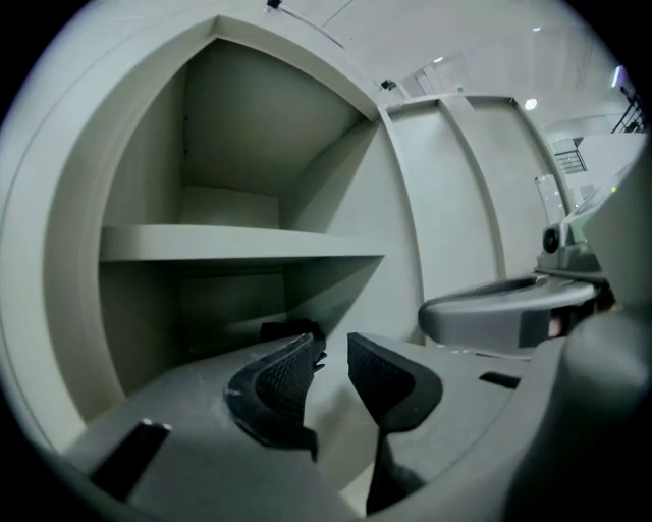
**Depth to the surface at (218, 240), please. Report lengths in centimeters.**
8.4 cm

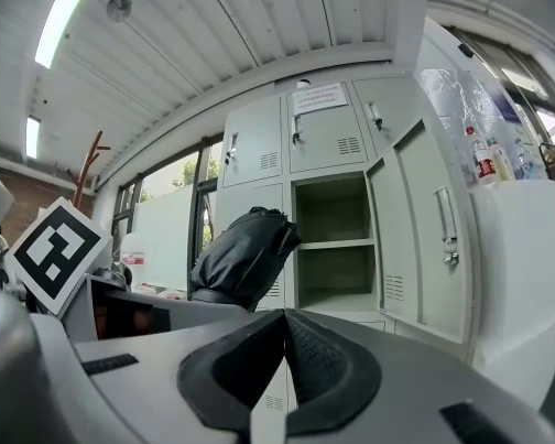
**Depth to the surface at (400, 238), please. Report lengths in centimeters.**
33.6 cm

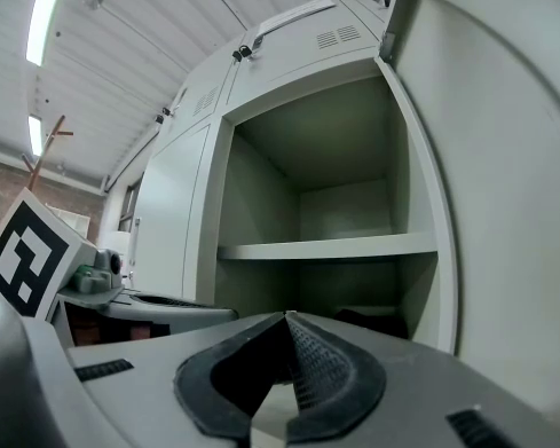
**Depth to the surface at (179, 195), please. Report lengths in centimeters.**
26.5 cm

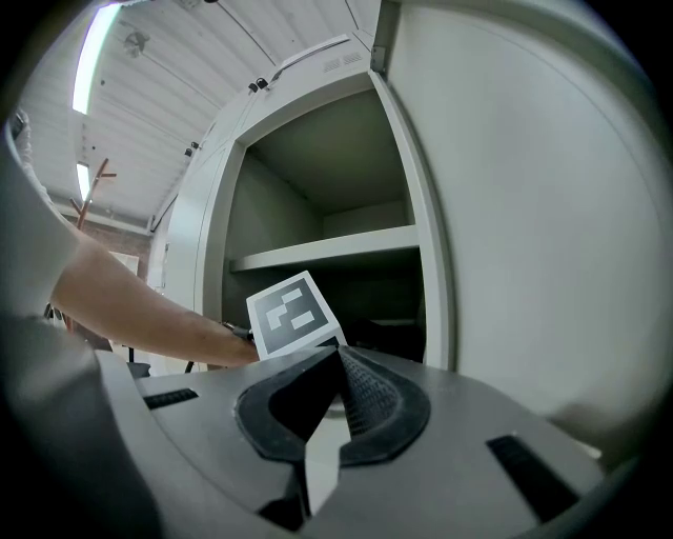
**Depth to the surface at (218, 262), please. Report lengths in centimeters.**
19.3 cm

